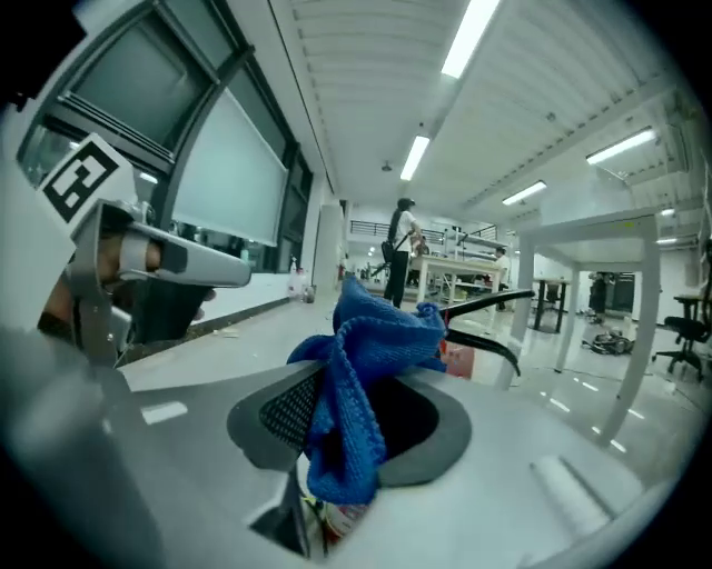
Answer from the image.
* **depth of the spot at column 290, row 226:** 264 cm
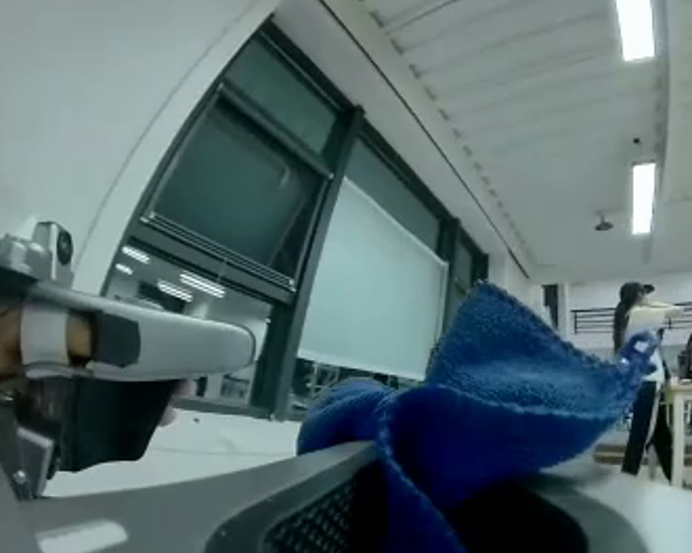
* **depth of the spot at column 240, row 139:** 162 cm
